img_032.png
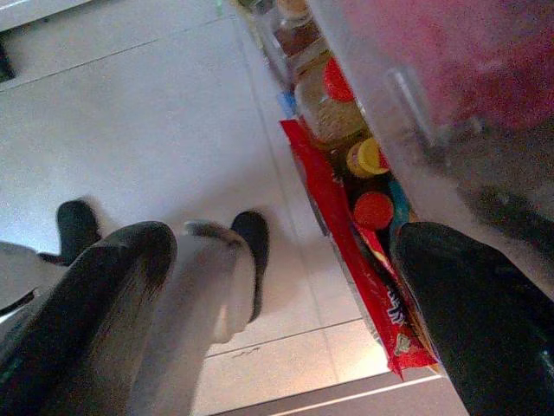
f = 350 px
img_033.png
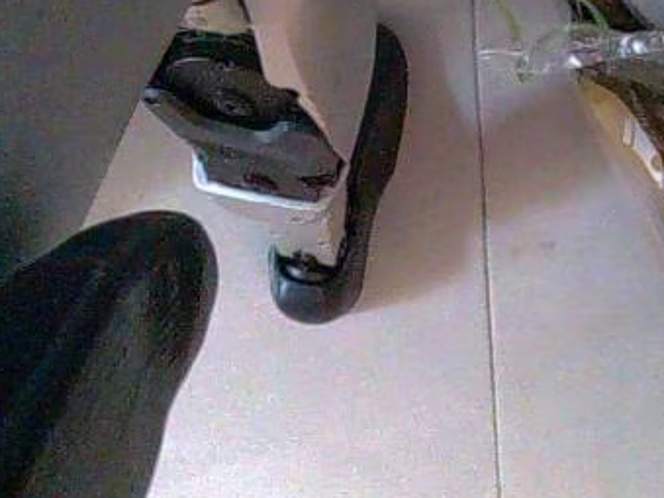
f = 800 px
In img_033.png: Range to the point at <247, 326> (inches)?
Maybe 23.1 inches.
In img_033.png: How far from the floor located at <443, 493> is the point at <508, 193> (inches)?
They're about 8.3 inches apart.
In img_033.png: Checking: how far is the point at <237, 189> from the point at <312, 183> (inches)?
Best guess: 1.5 inches.
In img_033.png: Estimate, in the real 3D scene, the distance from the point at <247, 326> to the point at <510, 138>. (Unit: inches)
Somewhere around 9.1 inches.
